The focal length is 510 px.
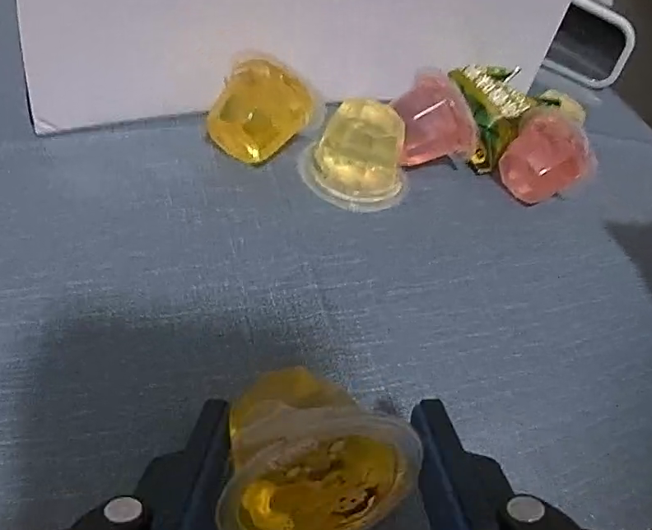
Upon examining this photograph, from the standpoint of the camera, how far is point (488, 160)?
23.4cm

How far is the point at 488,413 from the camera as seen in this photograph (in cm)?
15.1

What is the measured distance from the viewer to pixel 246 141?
0.19 m

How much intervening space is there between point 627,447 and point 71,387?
0.19 meters

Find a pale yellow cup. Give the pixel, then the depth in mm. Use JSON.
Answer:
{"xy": [357, 153], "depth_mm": 191}

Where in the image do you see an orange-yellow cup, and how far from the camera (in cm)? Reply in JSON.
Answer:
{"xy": [258, 112], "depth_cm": 18.4}

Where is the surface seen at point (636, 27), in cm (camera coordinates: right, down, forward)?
(51.4, -39.9, 65.7)

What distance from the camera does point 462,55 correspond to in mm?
249

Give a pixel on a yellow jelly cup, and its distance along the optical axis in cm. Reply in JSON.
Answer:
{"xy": [310, 486], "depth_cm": 10.2}

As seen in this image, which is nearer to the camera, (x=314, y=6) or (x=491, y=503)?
(x=491, y=503)

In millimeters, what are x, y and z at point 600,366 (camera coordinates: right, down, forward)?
(107, 39, 174)

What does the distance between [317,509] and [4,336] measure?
0.10 metres

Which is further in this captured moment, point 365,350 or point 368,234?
point 368,234

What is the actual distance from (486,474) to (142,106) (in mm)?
193

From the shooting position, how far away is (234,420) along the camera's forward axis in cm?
11.0

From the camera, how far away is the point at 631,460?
0.15 meters

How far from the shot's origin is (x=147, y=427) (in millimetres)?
125

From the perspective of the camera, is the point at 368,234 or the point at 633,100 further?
the point at 633,100

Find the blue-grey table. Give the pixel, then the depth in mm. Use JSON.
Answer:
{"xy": [6, 289], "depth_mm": 140}

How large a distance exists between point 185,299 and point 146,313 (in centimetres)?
1.3

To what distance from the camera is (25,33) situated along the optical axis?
0.15m

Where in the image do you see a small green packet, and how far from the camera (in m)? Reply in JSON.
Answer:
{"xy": [487, 108], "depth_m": 0.231}
